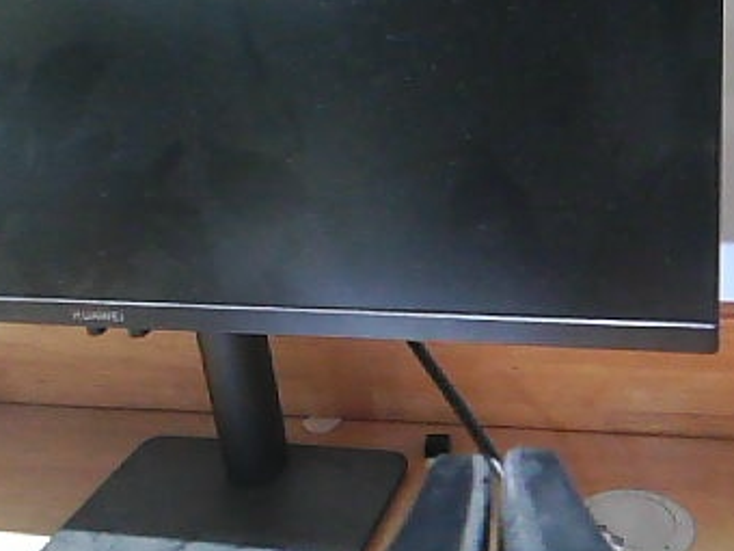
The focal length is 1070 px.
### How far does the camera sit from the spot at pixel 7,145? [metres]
Somewhere near 0.478 metres.

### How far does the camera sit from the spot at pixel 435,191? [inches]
Looks like 16.4 inches.

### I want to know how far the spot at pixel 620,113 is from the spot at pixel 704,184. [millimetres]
My estimate is 41 millimetres.

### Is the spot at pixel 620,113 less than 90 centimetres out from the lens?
Yes.

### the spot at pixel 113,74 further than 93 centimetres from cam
No.

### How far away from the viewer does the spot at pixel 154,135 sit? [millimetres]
Around 452 millimetres.

